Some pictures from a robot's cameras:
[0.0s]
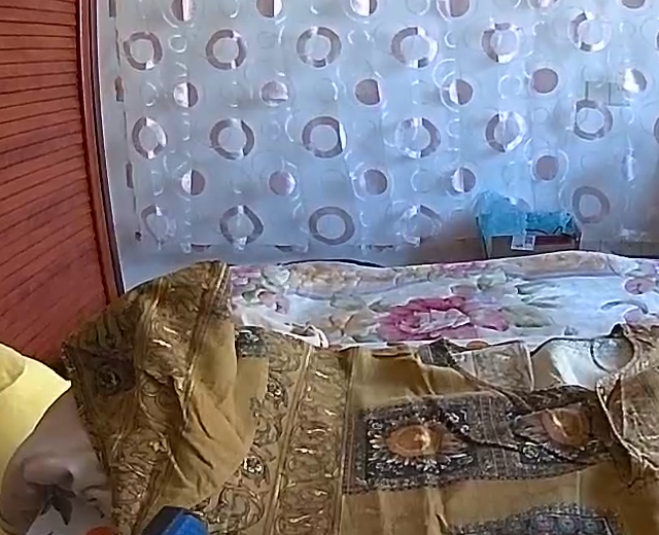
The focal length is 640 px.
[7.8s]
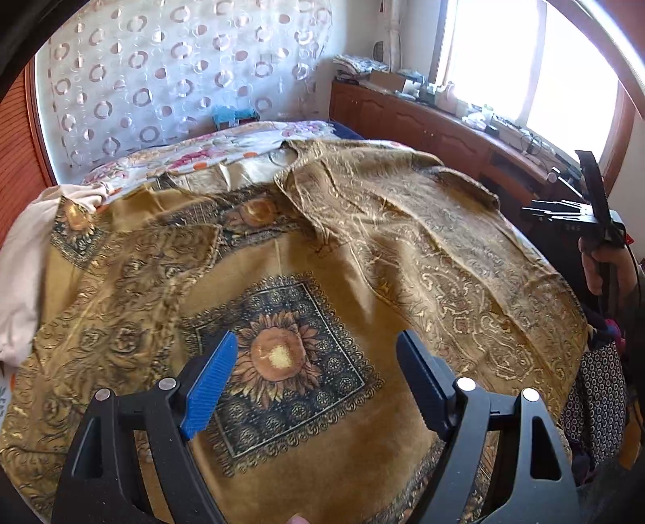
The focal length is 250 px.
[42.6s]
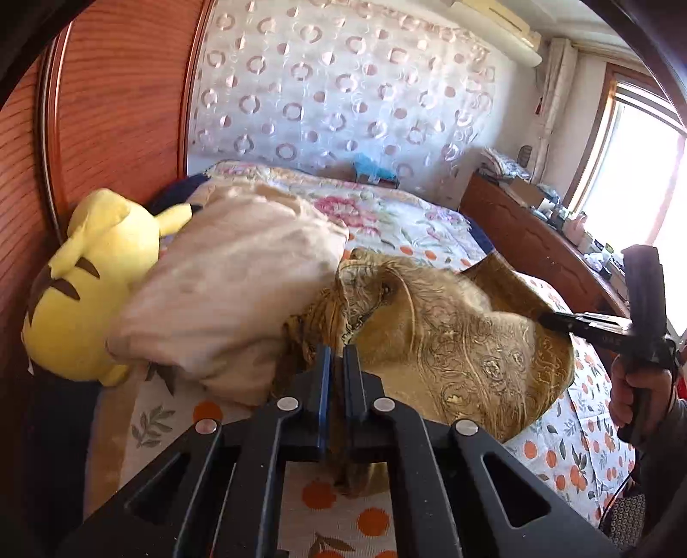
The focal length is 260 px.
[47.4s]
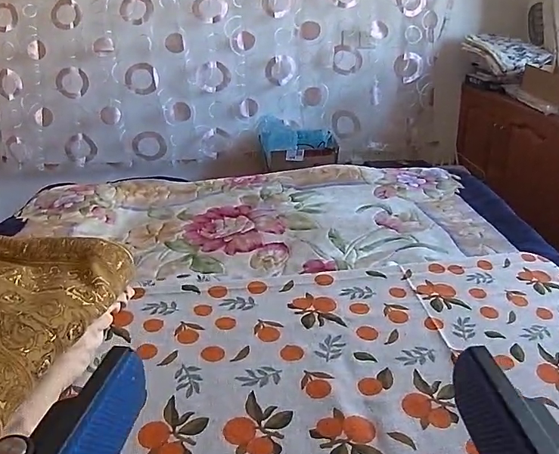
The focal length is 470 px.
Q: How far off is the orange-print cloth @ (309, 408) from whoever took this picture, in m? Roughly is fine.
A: 0.3
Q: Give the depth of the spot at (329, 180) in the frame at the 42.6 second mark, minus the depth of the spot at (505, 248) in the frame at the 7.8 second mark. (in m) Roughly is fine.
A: 1.0
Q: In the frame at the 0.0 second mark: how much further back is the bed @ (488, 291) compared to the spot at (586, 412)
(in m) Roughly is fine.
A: 1.0
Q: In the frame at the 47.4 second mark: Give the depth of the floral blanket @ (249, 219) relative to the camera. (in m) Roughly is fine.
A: 1.2
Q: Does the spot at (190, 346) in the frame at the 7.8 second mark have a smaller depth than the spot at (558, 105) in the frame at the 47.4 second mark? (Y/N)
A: Y.
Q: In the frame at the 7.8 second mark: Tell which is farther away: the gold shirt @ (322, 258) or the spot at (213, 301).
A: gold shirt @ (322, 258)
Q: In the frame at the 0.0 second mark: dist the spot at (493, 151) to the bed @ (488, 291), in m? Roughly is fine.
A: 0.9
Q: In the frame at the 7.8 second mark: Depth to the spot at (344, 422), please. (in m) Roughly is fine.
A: 0.1
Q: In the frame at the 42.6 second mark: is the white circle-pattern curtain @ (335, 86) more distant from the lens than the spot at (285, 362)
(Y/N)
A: Y.
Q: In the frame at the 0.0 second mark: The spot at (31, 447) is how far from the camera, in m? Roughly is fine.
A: 0.4
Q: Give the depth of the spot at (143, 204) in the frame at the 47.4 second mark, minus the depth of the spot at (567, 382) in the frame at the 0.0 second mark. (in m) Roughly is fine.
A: 0.9
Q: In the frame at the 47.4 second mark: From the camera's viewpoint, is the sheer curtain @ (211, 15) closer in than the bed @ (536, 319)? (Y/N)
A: N.
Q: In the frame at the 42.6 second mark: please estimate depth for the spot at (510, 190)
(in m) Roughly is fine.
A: 1.5
